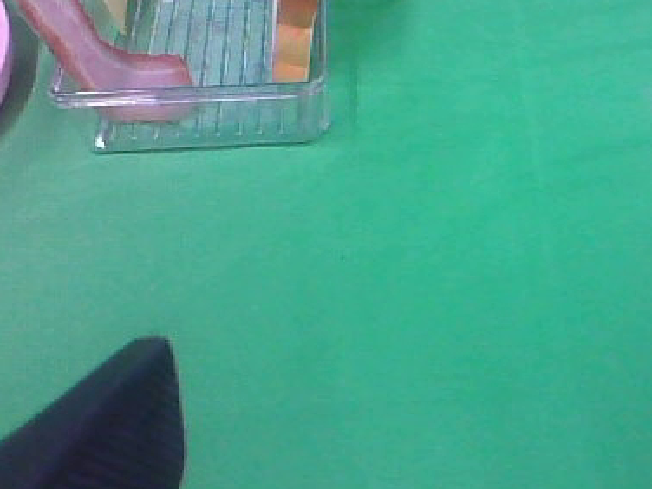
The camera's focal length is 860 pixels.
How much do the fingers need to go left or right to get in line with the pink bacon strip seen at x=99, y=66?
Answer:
About 6.3 inches to the left, I think.
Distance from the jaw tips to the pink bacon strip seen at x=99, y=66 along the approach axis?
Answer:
Looks like 13.2 inches.
